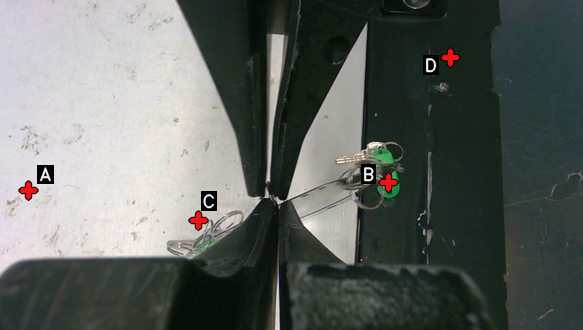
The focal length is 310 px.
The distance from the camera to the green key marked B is 11.9 inches.
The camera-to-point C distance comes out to 11.9 inches.
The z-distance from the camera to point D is 13.0 inches.
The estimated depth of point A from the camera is 12.4 inches.
